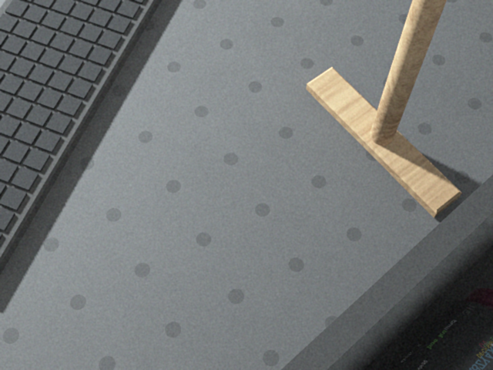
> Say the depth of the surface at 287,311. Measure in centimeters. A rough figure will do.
56 cm
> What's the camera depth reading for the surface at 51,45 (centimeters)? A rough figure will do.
65 cm
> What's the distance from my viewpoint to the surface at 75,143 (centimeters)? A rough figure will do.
61 cm
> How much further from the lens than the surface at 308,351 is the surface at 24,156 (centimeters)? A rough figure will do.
27 cm
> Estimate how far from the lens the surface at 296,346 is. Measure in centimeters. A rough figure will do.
54 cm
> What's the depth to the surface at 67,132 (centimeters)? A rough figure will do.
61 cm
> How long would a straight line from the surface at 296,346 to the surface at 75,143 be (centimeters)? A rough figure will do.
25 cm
